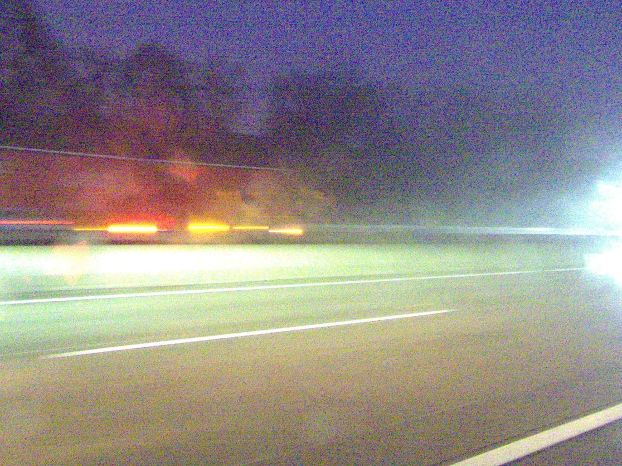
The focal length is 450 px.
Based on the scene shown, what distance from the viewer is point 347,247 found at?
13723 mm

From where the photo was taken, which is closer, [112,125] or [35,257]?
[35,257]

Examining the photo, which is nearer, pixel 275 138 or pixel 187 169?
pixel 187 169

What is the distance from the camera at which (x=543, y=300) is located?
359 inches

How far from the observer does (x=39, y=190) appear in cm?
1948

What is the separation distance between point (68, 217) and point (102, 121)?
36.9m

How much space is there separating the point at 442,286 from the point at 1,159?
1876cm

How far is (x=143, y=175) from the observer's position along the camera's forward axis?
2191 cm

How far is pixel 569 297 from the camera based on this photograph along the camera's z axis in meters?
9.80

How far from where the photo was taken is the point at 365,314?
7.34m

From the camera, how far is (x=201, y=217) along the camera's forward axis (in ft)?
77.4

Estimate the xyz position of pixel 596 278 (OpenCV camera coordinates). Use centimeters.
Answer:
(827, 127, 1329)

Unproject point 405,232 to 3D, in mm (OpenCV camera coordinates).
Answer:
(3506, -40, 16821)

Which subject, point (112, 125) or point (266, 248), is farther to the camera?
point (112, 125)

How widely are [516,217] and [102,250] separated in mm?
61300

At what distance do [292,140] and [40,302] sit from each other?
56.2 meters

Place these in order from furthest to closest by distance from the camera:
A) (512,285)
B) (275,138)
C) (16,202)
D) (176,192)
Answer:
(275,138) → (176,192) → (16,202) → (512,285)

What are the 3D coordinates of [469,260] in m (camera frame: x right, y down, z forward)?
(5.78, 0.96, 16.58)

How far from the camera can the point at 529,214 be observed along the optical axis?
65.1 metres

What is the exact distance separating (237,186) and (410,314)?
728 inches

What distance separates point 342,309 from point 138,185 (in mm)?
17067

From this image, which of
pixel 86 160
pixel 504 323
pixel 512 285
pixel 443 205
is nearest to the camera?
pixel 504 323

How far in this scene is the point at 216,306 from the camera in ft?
25.4
